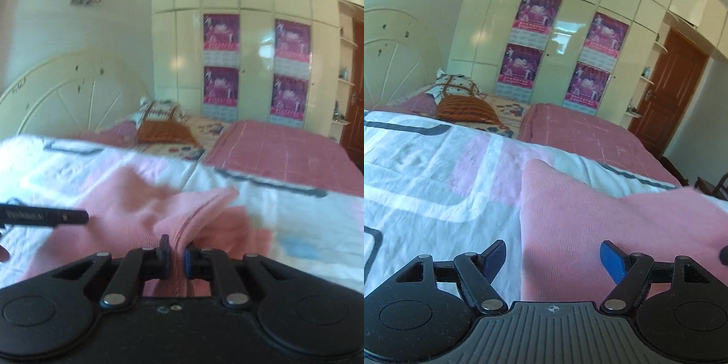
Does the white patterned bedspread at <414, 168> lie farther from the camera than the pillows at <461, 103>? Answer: nope
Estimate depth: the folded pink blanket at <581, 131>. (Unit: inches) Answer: 51.3
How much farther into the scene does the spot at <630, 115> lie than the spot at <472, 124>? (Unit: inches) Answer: 60.9
